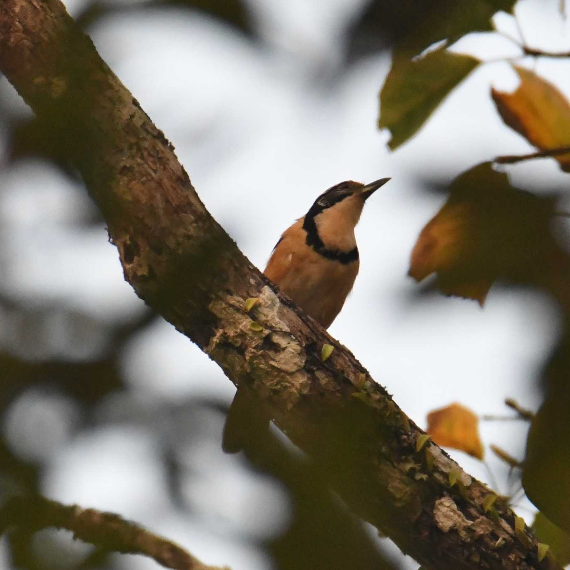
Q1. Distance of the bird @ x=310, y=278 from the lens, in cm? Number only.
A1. 97.1

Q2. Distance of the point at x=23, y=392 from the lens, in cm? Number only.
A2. 26.1

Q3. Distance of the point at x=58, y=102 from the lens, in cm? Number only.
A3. 25.9

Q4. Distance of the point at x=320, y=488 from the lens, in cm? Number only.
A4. 25.1

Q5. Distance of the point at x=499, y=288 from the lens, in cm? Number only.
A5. 26.2

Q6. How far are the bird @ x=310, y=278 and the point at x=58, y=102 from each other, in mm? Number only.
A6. 713

